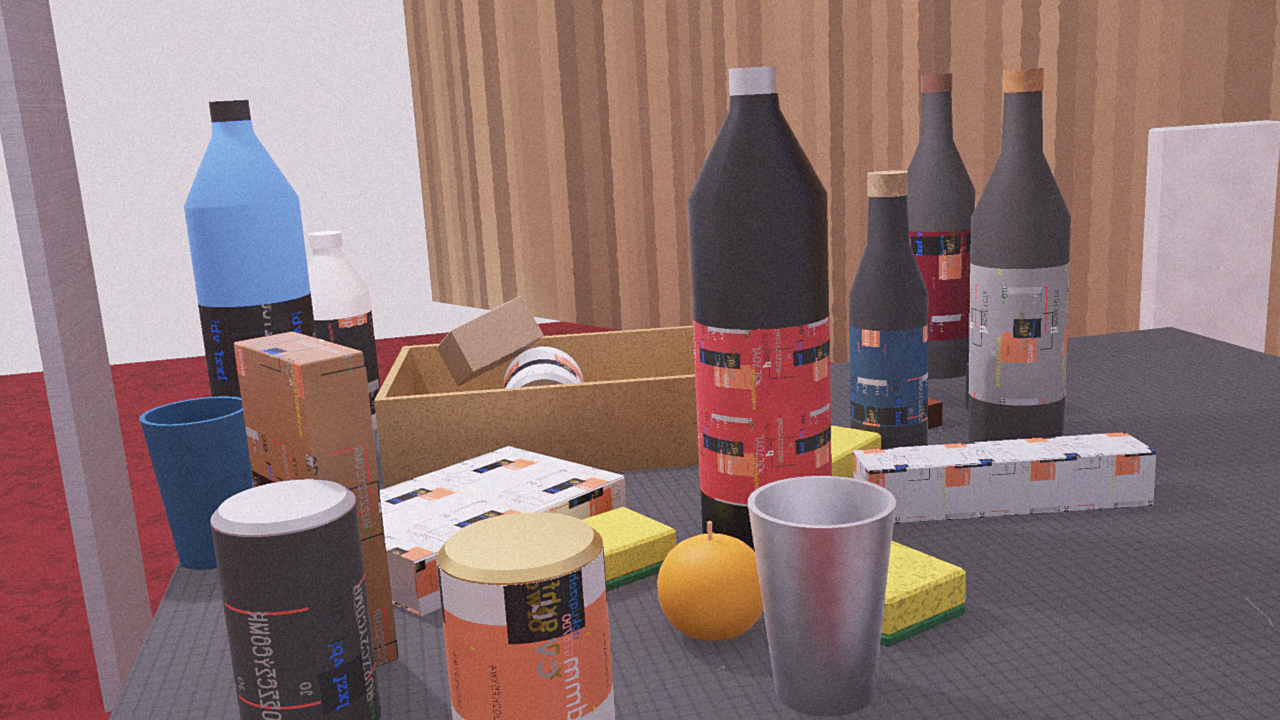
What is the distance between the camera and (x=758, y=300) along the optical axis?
69.0 centimetres

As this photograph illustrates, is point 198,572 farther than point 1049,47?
No

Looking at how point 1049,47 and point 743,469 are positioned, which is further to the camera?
point 1049,47

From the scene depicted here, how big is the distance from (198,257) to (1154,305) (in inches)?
73.58

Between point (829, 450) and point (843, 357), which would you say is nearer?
point (829, 450)

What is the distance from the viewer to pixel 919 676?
23.01 inches

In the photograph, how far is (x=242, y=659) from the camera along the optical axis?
52.6cm

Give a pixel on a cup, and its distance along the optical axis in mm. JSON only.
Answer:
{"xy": [197, 468], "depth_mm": 750}

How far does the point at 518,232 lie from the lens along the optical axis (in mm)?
5710

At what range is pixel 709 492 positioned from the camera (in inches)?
29.22

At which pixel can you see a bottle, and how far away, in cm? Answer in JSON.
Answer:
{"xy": [1019, 281], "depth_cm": 88.4}

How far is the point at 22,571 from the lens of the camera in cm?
284.5

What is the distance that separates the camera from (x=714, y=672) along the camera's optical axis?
60.0 centimetres

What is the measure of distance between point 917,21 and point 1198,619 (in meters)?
3.618

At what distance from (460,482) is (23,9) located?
164.5 centimetres

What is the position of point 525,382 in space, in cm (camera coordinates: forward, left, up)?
(94.1, 9.5, -1.9)

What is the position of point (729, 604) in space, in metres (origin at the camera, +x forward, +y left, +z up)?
(0.607, -0.048, -0.131)

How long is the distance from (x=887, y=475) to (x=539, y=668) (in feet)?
1.209

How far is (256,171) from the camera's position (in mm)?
879
